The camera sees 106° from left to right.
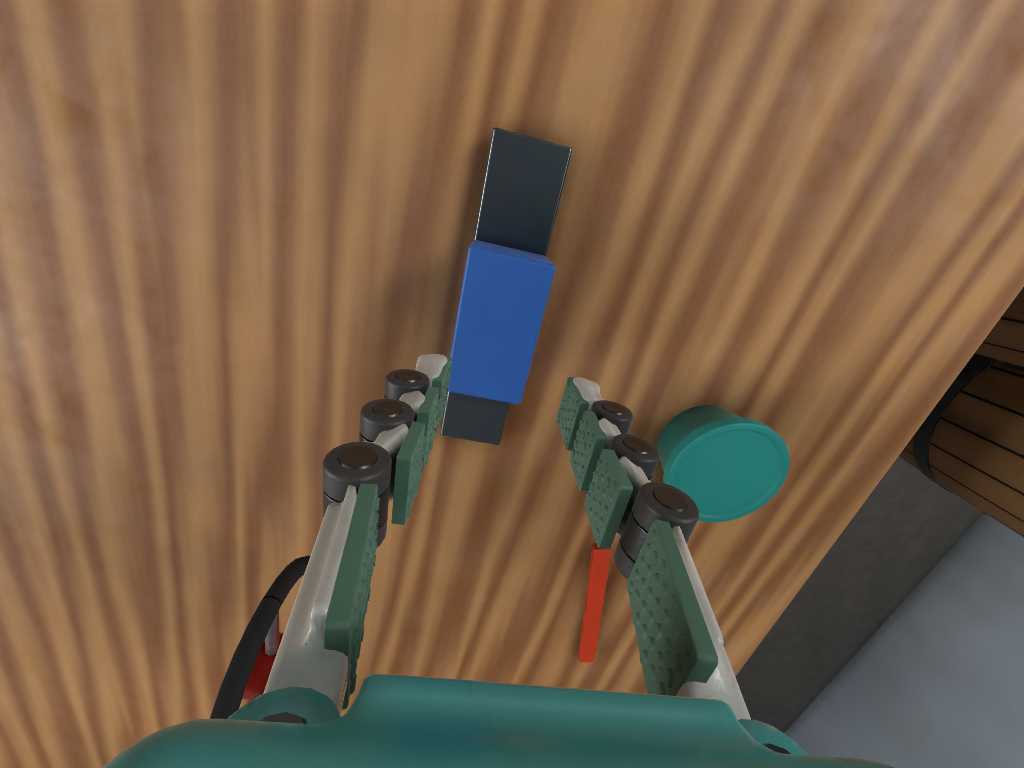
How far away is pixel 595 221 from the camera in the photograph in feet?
0.886

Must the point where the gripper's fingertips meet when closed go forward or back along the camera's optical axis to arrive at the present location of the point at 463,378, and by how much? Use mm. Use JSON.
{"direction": "forward", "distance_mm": 94}

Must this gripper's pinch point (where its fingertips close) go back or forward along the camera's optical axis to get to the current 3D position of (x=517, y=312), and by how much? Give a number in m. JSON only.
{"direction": "forward", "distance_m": 0.078}

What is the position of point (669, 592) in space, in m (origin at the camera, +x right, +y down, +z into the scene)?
(0.031, 0.041, 0.076)

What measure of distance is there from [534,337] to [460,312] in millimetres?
46

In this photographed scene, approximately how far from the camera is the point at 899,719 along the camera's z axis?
1526 millimetres

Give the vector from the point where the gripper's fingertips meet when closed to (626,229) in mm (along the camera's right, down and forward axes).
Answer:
(82, -119, 123)

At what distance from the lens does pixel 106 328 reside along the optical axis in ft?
0.947

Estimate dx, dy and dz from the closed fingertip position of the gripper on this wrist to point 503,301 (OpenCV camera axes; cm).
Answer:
(-0.3, -5.8, 7.5)

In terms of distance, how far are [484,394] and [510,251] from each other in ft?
0.293

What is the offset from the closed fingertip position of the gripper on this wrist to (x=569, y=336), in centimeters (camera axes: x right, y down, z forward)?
(4.7, -4.8, 15.4)

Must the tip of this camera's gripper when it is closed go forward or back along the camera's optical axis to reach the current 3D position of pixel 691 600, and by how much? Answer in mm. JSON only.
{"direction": "back", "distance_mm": 78}

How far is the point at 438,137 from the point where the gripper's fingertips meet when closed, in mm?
198

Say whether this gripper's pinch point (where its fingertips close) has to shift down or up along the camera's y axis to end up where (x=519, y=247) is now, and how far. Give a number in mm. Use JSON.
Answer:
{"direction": "up", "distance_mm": 102}

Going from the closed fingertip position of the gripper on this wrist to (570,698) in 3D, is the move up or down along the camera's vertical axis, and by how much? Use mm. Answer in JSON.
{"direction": "down", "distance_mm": 25}

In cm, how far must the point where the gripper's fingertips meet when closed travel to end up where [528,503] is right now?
24.4

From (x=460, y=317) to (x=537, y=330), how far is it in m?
0.046

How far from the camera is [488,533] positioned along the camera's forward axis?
1.257ft

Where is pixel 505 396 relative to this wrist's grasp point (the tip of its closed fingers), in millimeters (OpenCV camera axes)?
(-2, -2, 100)

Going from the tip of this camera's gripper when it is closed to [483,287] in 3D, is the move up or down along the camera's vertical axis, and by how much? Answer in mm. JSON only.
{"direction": "up", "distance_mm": 65}
